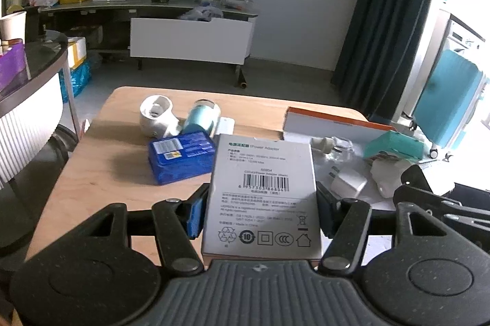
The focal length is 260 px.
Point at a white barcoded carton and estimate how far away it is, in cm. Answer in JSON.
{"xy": [262, 212], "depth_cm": 11.6}
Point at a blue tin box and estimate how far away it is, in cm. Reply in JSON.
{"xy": [184, 156], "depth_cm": 30.2}
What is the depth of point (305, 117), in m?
0.439
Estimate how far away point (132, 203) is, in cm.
26.1
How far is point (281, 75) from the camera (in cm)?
173.1
